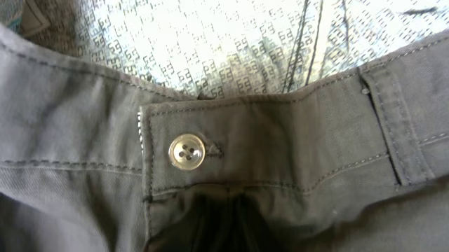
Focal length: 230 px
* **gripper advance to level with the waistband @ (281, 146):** 1.2cm
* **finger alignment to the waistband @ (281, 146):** Right: 2.5cm; up: 2.3cm
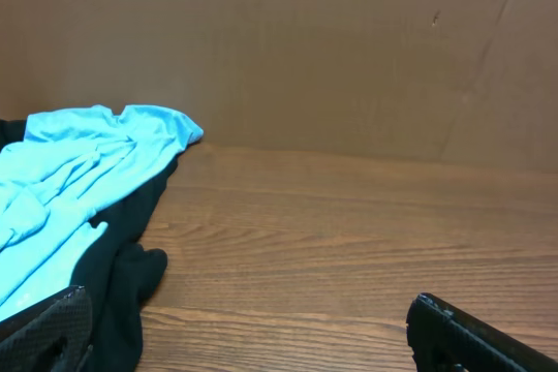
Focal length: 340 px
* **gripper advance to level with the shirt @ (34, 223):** 18.9cm
